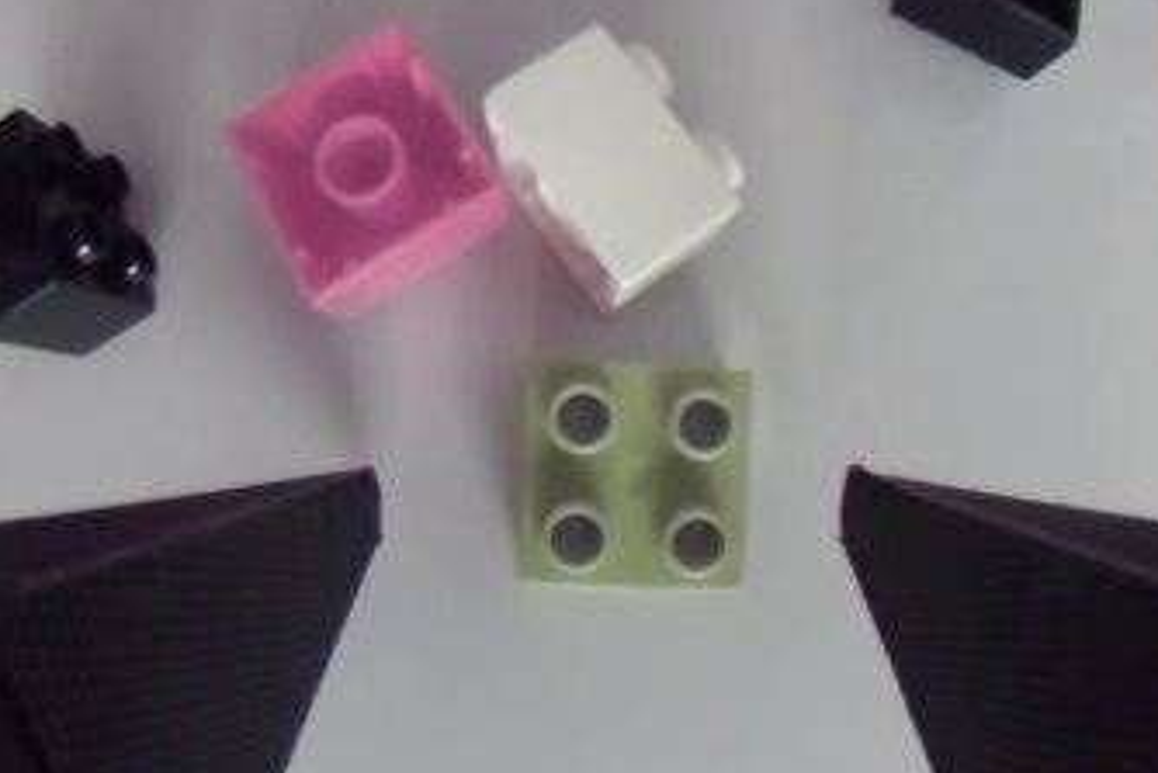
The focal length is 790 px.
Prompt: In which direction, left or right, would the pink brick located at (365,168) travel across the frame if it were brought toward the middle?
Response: right

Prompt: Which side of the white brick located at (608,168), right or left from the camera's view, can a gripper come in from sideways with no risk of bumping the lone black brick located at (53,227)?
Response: right

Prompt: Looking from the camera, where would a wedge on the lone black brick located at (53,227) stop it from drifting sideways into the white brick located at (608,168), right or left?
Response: right

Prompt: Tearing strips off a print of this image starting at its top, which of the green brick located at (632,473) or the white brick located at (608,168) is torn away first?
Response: the white brick

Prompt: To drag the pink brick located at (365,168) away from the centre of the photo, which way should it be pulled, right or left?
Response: left

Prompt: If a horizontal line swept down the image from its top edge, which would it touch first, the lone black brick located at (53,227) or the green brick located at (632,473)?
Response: the lone black brick

